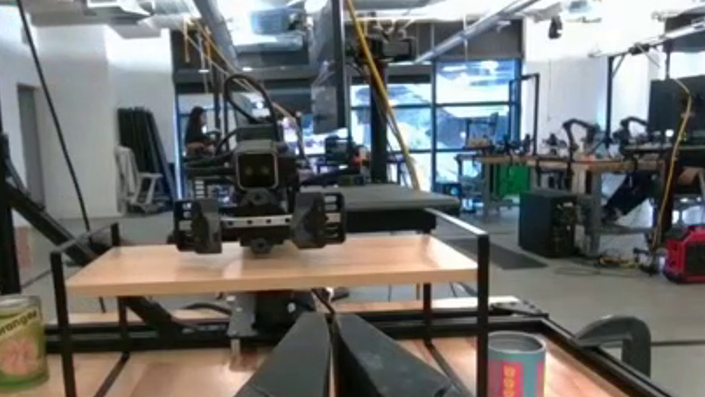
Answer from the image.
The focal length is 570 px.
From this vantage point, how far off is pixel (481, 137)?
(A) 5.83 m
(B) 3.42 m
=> A
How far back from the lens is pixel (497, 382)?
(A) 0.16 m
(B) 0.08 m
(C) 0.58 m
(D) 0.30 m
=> C
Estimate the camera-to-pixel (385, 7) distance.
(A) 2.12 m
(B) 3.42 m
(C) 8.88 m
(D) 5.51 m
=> D
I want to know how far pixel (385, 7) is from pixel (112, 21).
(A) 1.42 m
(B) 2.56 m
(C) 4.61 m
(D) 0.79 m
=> B
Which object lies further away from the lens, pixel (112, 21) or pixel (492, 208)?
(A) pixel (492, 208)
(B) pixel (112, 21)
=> A
